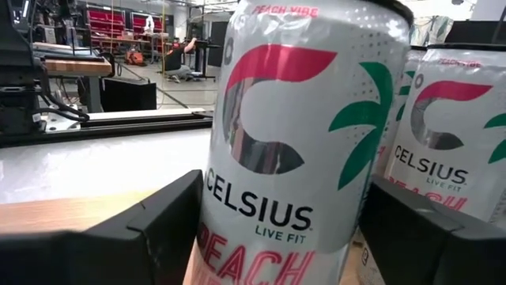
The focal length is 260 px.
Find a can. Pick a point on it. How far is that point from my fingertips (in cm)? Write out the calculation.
Where the fingertips would meet: at (276, 184), depth ≈ 10.9 cm
Can: at (315, 51), depth ≈ 6.4 cm
Ahead = object depth − fingertip depth = 6.4 − 10.9 = -4.5 cm
Right of the fingertips ≈ 0.5 cm
Down from the fingertips ≈ -4.1 cm
Straight-line distance = √(ahead² + right² + down²) = √((-4.5)² + 0.5² + (-4.1)²) = 6.1 cm
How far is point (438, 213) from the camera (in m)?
0.07
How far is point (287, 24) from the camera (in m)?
0.07
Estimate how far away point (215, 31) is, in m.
4.64
